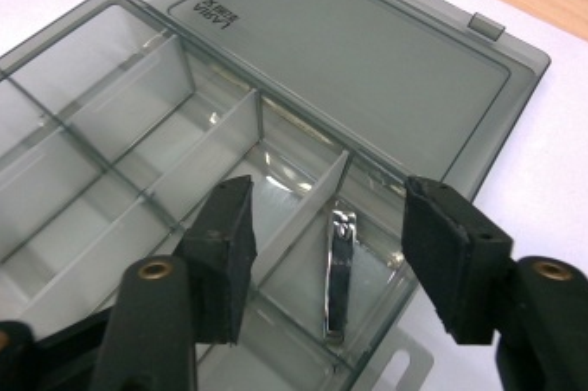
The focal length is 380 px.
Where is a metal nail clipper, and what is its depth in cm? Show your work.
Location: (341, 275)
Endpoints: (331, 341), (344, 212)
Span in the image = √((344 - 331)² + (341 - 212)²) = 130 px
Real span ≈ 5.7 cm
Distance = focal length · real span / span in the image = 380 · 5.7 / 130 = 16.7 cm
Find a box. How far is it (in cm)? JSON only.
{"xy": [106, 173], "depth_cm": 18.5}
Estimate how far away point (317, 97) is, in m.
0.20
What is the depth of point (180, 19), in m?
0.21
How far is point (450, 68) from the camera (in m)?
0.21
